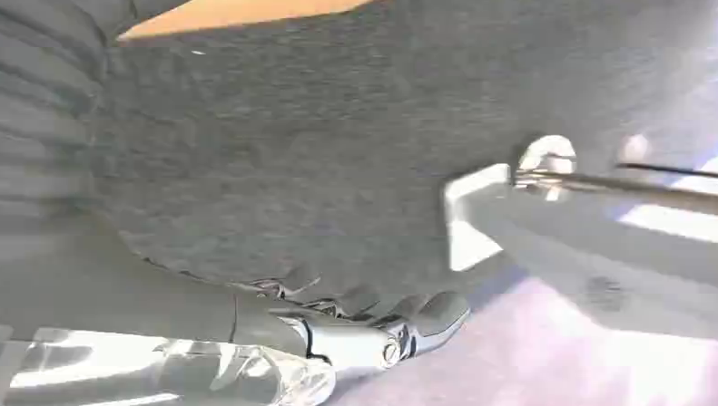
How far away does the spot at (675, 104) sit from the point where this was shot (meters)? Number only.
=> 1.85
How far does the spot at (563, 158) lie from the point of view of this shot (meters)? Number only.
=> 1.46
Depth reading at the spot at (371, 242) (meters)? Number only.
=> 1.12
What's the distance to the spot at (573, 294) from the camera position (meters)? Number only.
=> 0.95
